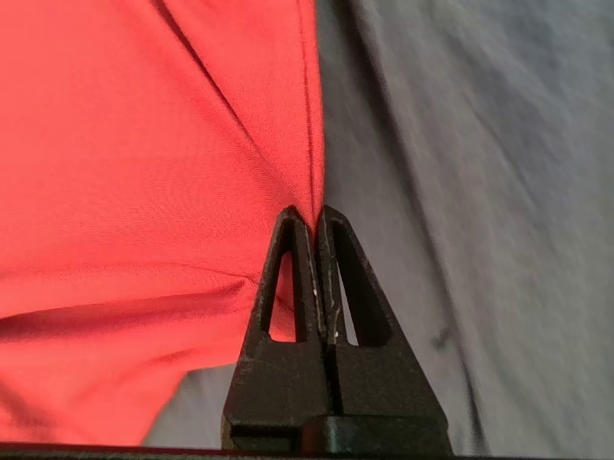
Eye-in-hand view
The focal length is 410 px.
* **nearer of the point at (219, 30) and the point at (582, 331):** the point at (219, 30)
* **nearer of the point at (135, 124) and the point at (386, 264):** the point at (135, 124)
* **measured depth of the point at (554, 346):** 6 in
* **distance from camera to the point at (504, 133):** 5 in
* **measured depth of the point at (22, 149):** 5 in
* **Distance (the point at (135, 124), the point at (554, 346)):** 6 in
* **straight-line distance the point at (219, 30) to the point at (22, 149):** 3 in
